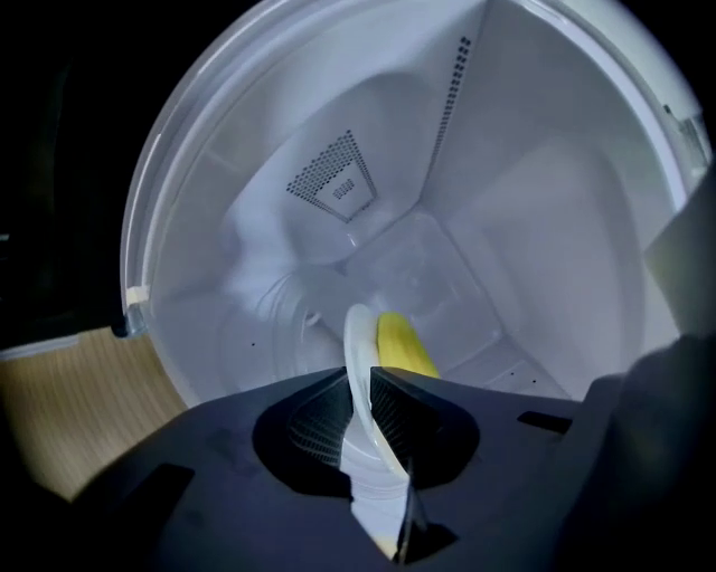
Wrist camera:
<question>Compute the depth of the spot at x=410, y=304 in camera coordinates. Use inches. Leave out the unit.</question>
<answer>10.3</answer>
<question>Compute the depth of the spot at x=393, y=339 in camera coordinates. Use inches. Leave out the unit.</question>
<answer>5.7</answer>
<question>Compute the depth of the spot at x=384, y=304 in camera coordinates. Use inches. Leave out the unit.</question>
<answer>10.6</answer>
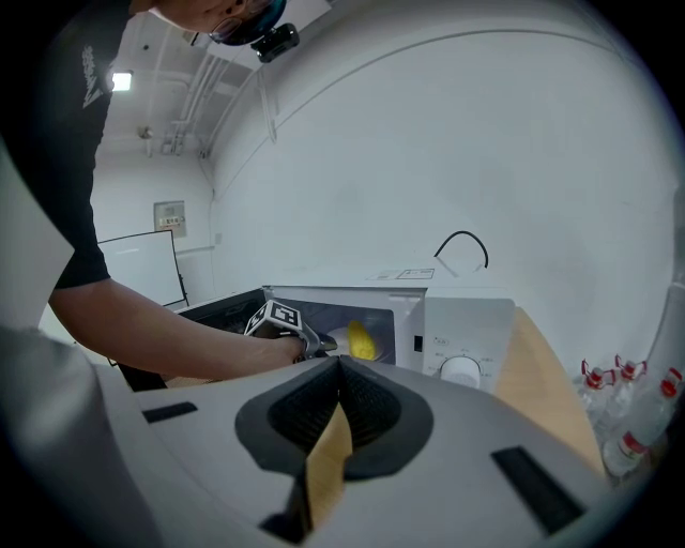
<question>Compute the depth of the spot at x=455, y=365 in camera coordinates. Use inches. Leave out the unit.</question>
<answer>4.9</answer>
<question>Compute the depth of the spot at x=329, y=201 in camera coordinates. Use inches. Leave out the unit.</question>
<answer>31.9</answer>
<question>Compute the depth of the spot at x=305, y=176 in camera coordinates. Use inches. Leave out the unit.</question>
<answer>33.9</answer>
